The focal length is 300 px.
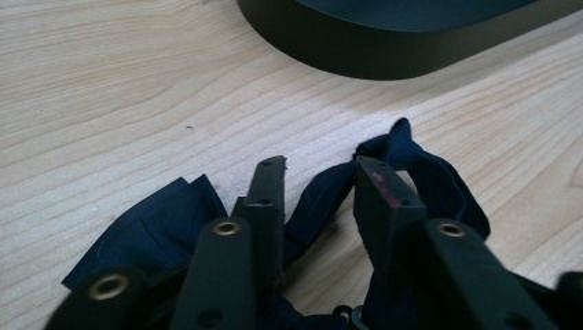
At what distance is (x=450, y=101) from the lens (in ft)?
0.50

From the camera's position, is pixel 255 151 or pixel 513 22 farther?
pixel 513 22

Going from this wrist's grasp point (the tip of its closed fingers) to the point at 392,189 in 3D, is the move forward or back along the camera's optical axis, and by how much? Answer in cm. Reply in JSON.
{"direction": "back", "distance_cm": 3.5}

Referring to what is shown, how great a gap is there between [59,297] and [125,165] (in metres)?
0.05

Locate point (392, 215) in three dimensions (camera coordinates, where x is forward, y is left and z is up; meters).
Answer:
(0.071, -0.024, -0.012)

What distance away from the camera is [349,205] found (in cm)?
10.4

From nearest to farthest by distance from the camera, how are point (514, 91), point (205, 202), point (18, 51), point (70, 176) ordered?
point (205, 202)
point (70, 176)
point (18, 51)
point (514, 91)

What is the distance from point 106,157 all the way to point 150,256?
2.27 inches

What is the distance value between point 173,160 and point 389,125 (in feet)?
0.32

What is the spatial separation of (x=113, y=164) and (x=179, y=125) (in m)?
0.03

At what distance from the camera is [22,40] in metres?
0.14

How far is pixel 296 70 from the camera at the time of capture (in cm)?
15.1

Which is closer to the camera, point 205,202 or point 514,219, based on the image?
point 205,202

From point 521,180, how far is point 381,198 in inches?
3.95

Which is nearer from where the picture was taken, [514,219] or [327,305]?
[327,305]

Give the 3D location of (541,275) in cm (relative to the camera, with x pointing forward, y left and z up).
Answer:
(11.5, -9.7, -4.3)

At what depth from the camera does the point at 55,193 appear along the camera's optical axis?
11.0 cm

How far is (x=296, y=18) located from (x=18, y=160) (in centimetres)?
12.7

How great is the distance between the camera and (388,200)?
0.240 feet

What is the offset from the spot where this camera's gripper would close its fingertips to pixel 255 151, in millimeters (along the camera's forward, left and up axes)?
(13, 25, 13)

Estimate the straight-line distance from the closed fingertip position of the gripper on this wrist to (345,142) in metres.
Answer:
0.03

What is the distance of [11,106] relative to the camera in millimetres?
125

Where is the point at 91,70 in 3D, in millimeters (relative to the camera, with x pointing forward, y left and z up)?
(138, 93, 44)

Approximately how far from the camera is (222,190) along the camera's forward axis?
0.12m

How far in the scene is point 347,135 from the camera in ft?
0.45

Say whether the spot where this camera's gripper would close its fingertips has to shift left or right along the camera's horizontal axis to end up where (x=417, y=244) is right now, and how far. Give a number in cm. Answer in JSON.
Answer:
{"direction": "right", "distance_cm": 2.0}

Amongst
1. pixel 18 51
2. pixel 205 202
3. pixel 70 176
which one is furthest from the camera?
pixel 18 51
